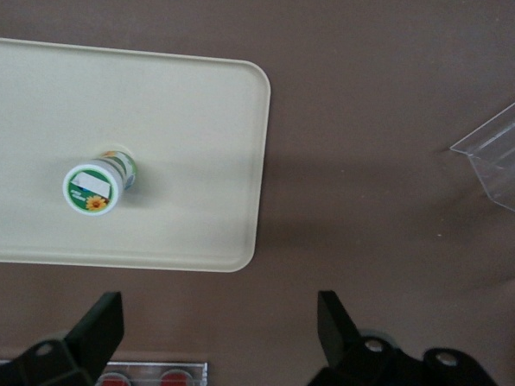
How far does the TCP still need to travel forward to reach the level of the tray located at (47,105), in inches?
about 9.6 inches
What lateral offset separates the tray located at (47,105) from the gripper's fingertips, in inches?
8.6 inches to the left
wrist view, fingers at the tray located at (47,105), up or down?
up
